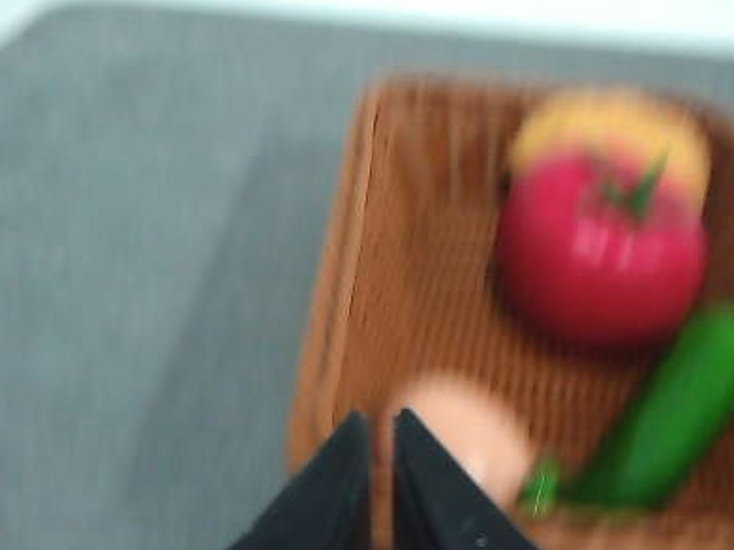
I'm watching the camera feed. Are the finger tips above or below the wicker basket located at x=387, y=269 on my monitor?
In the image, the finger tips are below the wicker basket located at x=387, y=269.
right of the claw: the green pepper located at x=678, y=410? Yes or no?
Yes.
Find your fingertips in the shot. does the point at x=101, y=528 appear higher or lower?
The point at x=101, y=528 is lower in the shot.
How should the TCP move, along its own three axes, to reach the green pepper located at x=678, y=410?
In the end effector's own frame, reaching the green pepper located at x=678, y=410 takes a move of 9.8 centimeters to the right, 8.6 centimeters down and 14.3 centimeters forward.
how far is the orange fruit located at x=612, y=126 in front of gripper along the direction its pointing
The gripper's remaining advance to be level with the orange fruit located at x=612, y=126 is 28.4 centimeters.
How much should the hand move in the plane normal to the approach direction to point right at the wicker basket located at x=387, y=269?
To line the gripper up with the wicker basket located at x=387, y=269 in its own frame, it should move 0.1 centimeters to the right and 6.6 centimeters down.
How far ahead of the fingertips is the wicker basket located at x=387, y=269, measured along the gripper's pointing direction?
The remaining forward travel before the fingers are even with the wicker basket located at x=387, y=269 is 21.8 centimeters.
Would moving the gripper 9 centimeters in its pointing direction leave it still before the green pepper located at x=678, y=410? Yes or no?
Yes.
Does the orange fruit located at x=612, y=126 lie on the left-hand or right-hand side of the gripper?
With respect to the fingers, the orange fruit located at x=612, y=126 is located on the right.
